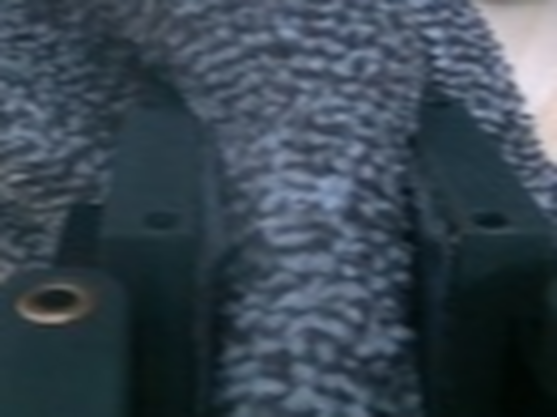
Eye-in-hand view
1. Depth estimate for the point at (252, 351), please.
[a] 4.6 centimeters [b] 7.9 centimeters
b
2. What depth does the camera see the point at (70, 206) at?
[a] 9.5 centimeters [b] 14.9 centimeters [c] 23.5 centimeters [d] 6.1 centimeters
a
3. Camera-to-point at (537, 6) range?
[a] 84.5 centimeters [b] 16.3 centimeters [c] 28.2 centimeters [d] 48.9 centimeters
b
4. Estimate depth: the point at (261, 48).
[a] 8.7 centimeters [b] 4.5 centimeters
a
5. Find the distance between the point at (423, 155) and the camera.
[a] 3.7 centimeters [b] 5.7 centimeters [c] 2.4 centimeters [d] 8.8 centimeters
d
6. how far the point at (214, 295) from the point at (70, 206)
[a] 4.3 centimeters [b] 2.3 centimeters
b
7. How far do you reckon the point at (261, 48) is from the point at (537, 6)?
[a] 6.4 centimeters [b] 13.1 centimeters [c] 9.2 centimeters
c
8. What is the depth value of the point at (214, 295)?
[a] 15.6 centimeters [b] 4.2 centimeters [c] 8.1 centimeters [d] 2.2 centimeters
c
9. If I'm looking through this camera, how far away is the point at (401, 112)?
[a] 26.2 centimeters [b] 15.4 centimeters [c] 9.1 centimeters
c
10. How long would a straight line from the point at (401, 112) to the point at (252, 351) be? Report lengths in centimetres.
2.8 centimeters
